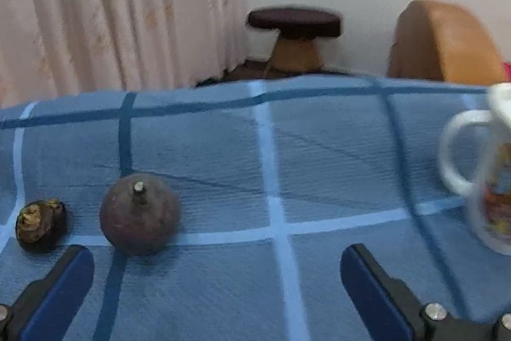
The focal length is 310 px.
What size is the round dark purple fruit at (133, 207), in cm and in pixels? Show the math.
Physical size ~ 4.7 cm
Opposite edges: (112, 185), (166, 243)
Size in pixels = sqrt((166 - 112)**2 + (243 - 185)**2) = 79 px
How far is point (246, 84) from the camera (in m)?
0.246
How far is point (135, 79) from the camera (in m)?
1.436
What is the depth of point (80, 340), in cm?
13.9
